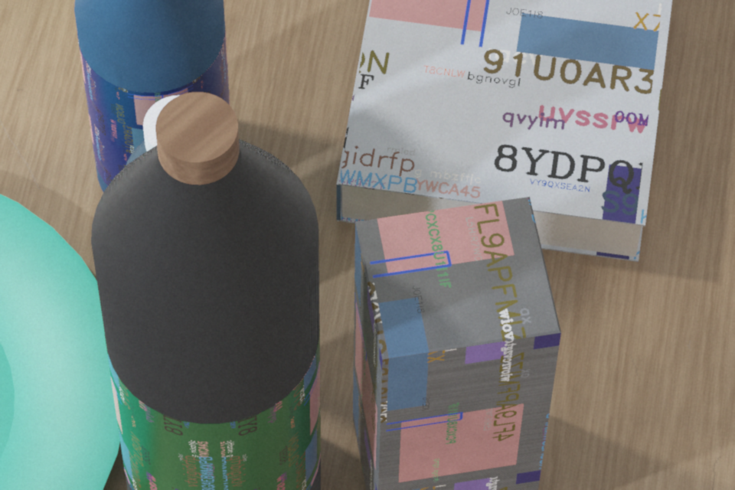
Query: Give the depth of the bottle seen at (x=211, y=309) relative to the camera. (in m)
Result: 1.10
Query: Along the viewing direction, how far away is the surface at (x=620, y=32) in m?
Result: 1.41
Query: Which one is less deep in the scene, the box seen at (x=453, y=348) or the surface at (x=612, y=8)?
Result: box seen at (x=453, y=348)
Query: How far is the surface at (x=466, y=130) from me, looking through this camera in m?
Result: 1.38
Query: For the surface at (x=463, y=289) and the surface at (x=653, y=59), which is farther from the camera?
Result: surface at (x=653, y=59)
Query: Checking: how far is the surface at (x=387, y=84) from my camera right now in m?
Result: 1.39
